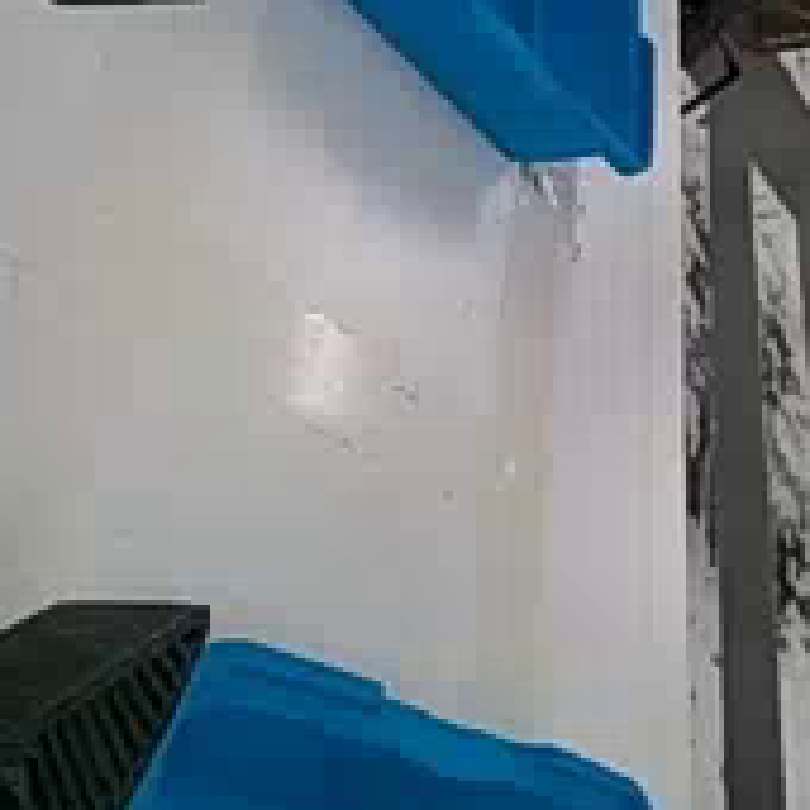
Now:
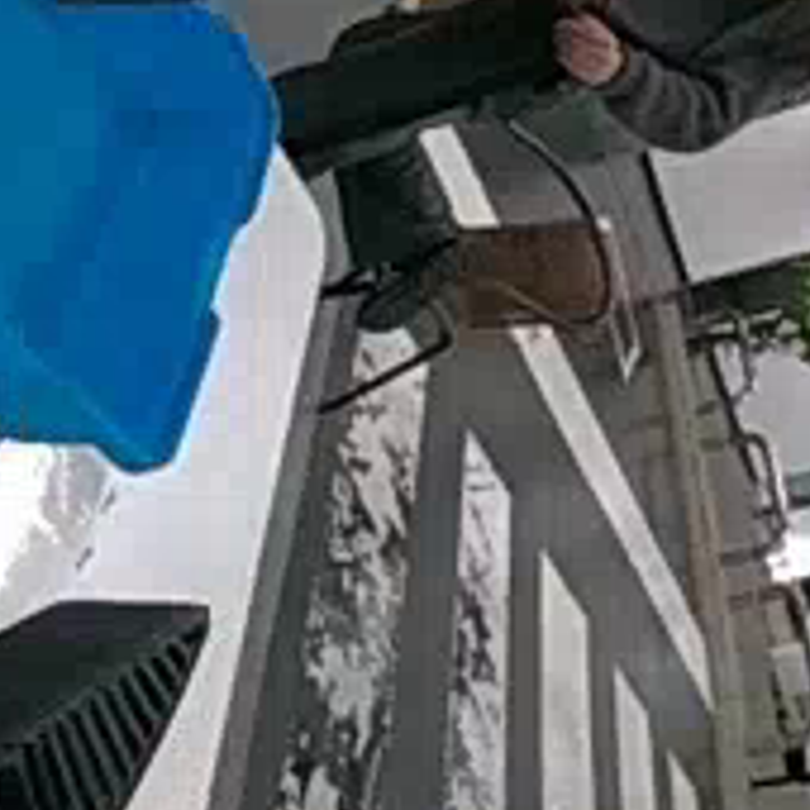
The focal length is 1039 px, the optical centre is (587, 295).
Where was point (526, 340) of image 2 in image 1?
[795, 65]
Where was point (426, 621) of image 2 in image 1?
[734, 342]
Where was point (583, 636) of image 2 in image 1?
out of view
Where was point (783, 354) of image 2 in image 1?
out of view
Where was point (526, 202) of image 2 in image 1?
out of view
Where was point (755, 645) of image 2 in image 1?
out of view
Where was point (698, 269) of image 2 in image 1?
out of view
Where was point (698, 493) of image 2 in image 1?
out of view
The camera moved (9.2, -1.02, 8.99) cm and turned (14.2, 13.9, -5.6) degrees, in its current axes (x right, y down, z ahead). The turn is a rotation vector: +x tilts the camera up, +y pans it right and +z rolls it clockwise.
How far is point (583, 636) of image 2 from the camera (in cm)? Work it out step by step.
In image 1: out of view, so can't triangulate
Depth ≈ 421.2 cm
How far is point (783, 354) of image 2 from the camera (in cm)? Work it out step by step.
In image 1: out of view, so can't triangulate
Depth ≈ 953.4 cm
